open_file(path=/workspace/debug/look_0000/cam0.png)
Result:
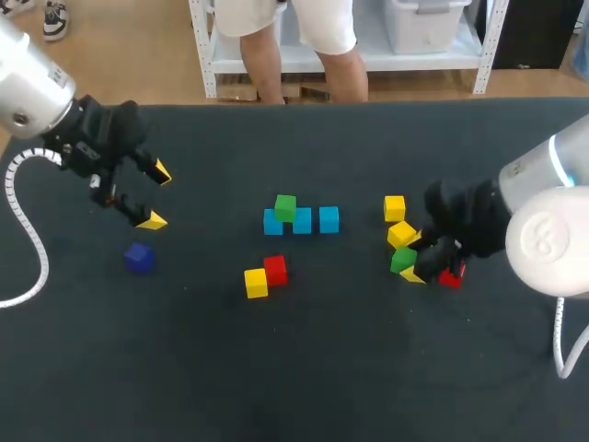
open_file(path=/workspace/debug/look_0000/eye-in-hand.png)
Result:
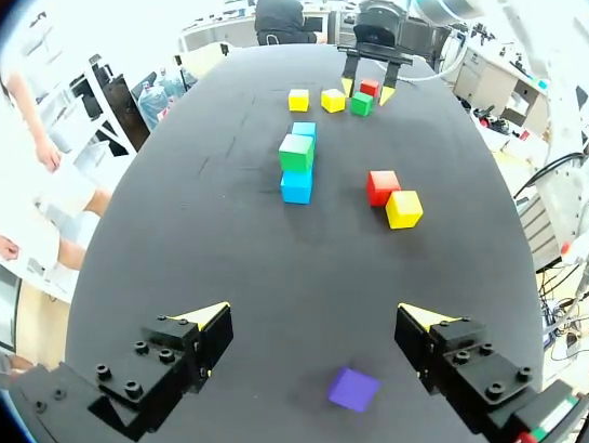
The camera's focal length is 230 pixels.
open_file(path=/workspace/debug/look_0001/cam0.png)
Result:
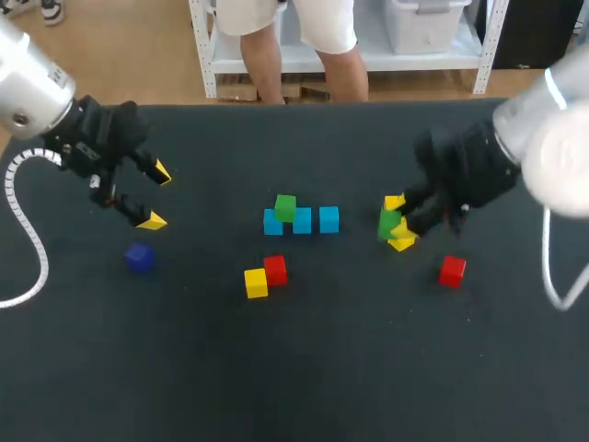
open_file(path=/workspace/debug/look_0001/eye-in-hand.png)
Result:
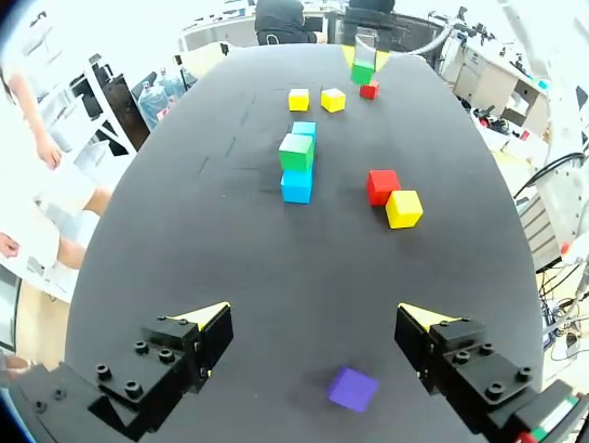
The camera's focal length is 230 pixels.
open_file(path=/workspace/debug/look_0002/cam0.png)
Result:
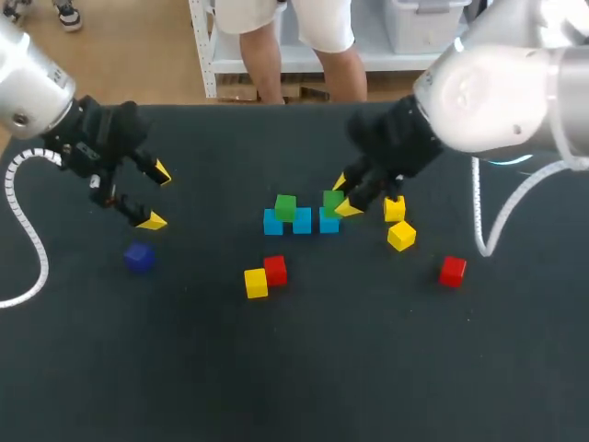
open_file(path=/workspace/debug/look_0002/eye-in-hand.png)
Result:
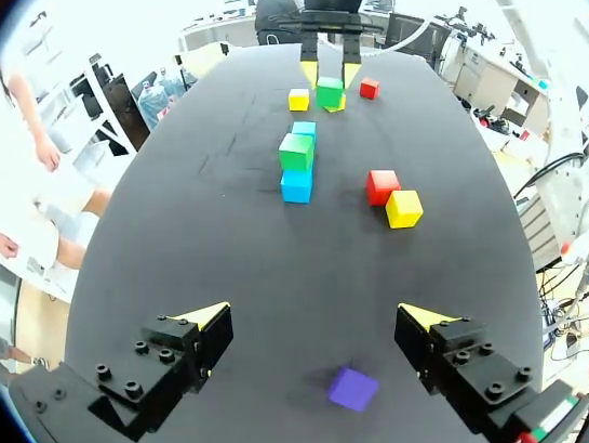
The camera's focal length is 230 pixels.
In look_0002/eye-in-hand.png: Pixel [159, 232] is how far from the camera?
Approximately 25.9cm.

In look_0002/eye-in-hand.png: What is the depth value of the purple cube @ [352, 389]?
That's 13.5cm.

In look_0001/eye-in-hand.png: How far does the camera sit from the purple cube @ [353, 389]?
About 13.5cm.

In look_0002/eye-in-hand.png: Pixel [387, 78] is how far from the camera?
Depth: 43.9cm.

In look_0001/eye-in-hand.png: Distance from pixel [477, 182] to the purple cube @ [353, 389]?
They're about 32.8cm apart.

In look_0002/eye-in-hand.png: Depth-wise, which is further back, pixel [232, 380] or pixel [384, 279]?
Farther: pixel [384, 279]

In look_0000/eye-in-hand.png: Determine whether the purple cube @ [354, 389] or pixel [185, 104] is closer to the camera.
That's the purple cube @ [354, 389].

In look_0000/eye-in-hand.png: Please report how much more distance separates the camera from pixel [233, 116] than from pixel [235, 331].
Pixel [233, 116] is 18.2cm farther back.

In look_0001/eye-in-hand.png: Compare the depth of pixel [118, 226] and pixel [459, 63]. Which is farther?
Looks like pixel [459, 63].

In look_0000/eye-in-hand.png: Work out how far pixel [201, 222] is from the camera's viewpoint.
Approximately 26.1cm.

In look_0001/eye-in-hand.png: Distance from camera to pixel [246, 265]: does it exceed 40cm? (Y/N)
N

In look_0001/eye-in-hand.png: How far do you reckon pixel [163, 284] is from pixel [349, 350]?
~20.8cm

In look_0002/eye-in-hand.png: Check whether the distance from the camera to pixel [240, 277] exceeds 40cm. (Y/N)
N

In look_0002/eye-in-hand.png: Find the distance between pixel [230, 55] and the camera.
Maybe 60.9cm.

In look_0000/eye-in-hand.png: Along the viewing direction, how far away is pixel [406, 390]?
Roughly 14.7cm from the viewpoint.

